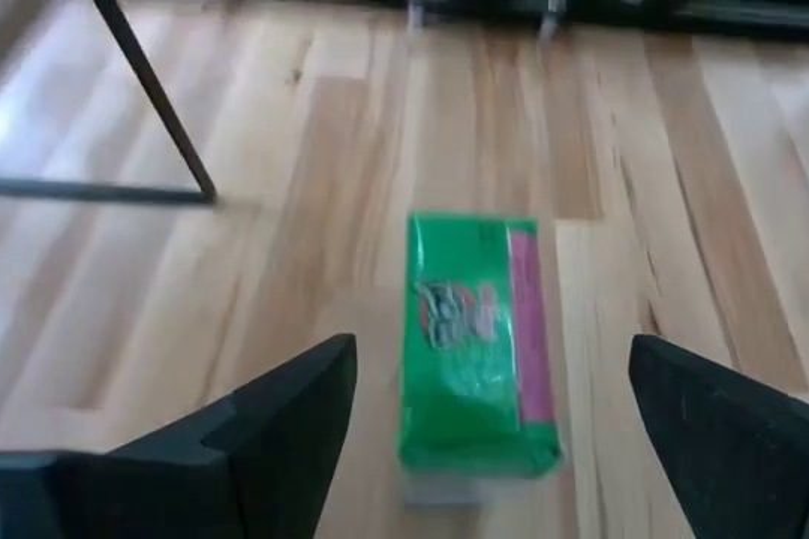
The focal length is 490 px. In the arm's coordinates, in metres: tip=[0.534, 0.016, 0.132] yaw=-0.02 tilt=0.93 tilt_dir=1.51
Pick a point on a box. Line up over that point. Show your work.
Box: pixel (475, 345)
Going straight down, the gripper lands at: (492, 382)
Error right in the image ≈ -0.004 m
Error up in the image ≈ 0.010 m
Image right, in the arm's axes = (cos(yaw), sin(yaw)) = (cos(-0.02), sin(-0.02)) = (1.000, -0.020)
Image up, in the arm's axes = (-sin(yaw), cos(yaw)) = (0.020, 1.000)
Move = error right · image right + error up · image up = -0.004 · (1.000, -0.020) + 0.010 · (0.020, 1.000) = (-0.004, 0.010) m
New position = tip + move = (0.534, 0.016) + (-0.004, 0.010) = (0.530, 0.026) m
Distance to move = √((-0.004)² + 0.010²) = 0.011 m
Lined up to begin with (within 0.02 m)? 0.011 < 0.02, so yes
